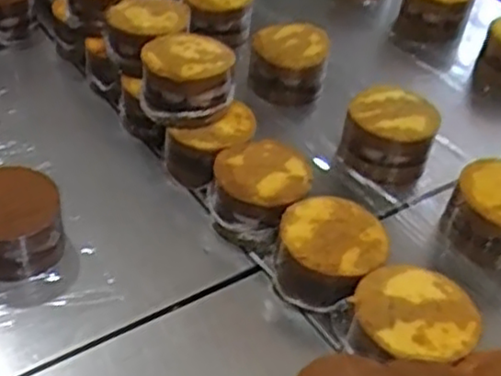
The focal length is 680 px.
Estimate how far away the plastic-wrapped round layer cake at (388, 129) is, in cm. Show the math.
Edge pixels: (408, 90), (374, 182)
True span ≈ 11.2 cm
Apparent span = √((408 - 374)² + (182 - 90)²) = 98 px
Depth = focal length × true span / apparent span = 680 × 11.2 / 98 = 77.7 cm
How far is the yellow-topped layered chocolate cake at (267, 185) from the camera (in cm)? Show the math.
Edge pixels: (212, 186), (311, 186)
True span ≈ 10.2 cm
Apparent span = 311 - 212 = 99 px
Depth = focal length × true span / apparent span = 680 × 10.2 / 99 = 70.1 cm
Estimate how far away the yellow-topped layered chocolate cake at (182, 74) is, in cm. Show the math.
Edge pixels: (142, 83), (234, 83)
True span ≈ 10.0 cm
Apparent span = 234 - 142 = 92 px
Depth = focal length × true span / apparent span = 680 × 10.0 / 92 = 73.9 cm
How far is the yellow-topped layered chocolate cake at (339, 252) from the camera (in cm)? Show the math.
Edge pixels: (275, 252), (390, 251)
True span ≈ 10.7 cm
Apparent span = √((390 - 275)² + (252 - 251)²) = 115 px
Depth = focal length × true span / apparent span = 680 × 10.7 / 115 = 63.3 cm
